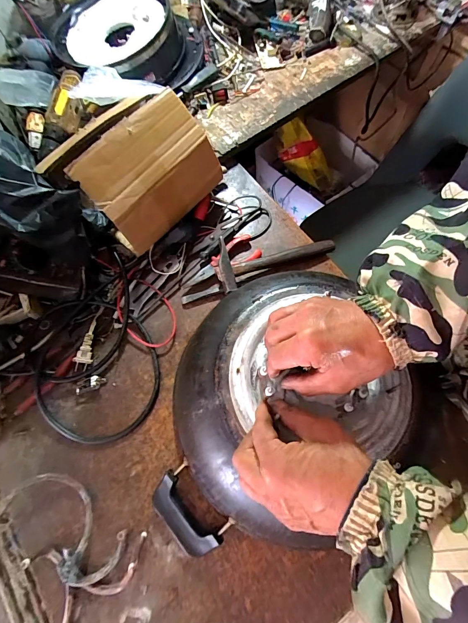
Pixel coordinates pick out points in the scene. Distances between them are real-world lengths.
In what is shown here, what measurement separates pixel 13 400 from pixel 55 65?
2.364 ft

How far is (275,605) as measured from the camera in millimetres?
416

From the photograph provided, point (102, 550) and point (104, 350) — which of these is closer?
point (102, 550)

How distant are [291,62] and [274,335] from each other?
0.704m

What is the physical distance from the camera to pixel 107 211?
0.458m

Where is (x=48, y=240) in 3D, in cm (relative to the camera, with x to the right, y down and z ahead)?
(-24.4, -9.6, 43.7)

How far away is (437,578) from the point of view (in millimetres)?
220

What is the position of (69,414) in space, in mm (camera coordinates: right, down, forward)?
(-239, 147, 503)

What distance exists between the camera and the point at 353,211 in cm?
102.0

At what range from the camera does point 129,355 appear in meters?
0.527

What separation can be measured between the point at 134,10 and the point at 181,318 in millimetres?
637

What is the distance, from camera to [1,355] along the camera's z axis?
0.516m

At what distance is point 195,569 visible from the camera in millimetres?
432

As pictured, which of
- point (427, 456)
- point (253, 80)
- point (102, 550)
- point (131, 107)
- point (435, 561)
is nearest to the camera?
point (435, 561)

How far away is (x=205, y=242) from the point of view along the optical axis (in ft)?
1.904

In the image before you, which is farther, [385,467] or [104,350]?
[104,350]

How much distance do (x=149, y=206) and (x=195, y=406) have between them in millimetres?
300

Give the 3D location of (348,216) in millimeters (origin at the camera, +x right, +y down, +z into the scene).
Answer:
(361, -305, 1022)

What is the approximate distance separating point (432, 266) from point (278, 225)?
0.364m

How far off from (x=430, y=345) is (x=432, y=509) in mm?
114

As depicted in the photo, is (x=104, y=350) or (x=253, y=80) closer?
(x=104, y=350)

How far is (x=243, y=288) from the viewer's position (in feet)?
1.497

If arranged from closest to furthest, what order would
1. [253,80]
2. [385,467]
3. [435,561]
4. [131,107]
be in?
[435,561], [385,467], [131,107], [253,80]
